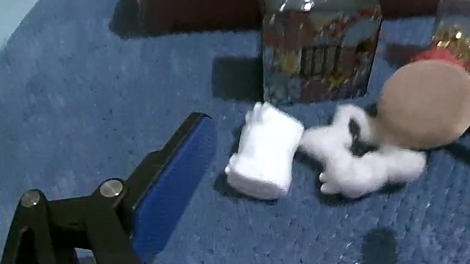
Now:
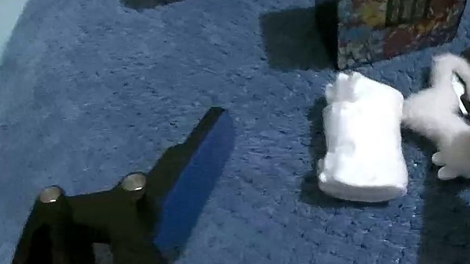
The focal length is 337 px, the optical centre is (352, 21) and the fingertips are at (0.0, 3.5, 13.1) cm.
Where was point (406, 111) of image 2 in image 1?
[303, 139]
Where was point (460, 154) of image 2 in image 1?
[340, 177]
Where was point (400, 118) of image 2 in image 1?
[297, 143]
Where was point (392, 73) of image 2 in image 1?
[305, 113]
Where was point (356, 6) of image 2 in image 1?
[276, 57]
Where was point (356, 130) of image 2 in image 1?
[258, 143]
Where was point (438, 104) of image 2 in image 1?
[330, 138]
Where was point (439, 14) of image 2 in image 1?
[347, 72]
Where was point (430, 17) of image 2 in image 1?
[339, 73]
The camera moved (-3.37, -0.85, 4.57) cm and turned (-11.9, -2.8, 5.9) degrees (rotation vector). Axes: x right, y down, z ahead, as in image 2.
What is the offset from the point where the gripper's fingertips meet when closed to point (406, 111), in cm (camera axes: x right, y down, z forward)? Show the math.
Match in image 1: (303, 139)
Lens distortion: small
With the camera's turn undone = (303, 139) rotated by (11.9, 2.8, -5.9) degrees = (330, 68)
Shift in x = 330 - 406 = -76 px
Pixels from centre = 330 - 352 = -22 px
Depth = (focal length × move right - pixels from centre × move ahead) / shift = (337 × (-3.37) - (-22) × 4.57) / (-76) = (-1135.69 - (-100.54)) / (-76) = -1035.15 / (-76) = 13.6 cm
Right of the camera ≈ 2.3 cm
Down from the camera ≈ 3.8 cm
From the fingertips = (right, down, depth) - fingertips = (2.3, 3.8, 13.6) - (0.0, 3.5, 13.1) = (2.3, 0.3, 0.5) cm
Would closing now pinch that exact spot? maybe
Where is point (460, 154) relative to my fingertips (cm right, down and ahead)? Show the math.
Match in image 1: (340, 177)
Lens distortion: too large to triangulate
Depth ≈ 11.1 cm
Right of the camera ≈ 3.9 cm
Down from the camera ≈ 4.9 cm
From the fingertips = (right, down, depth) - fingertips = (3.9, 4.9, 11.1) - (0.0, 3.5, 13.1) = (3.9, 1.4, -2.0) cm
Would closing now pinch that exact spot? maybe
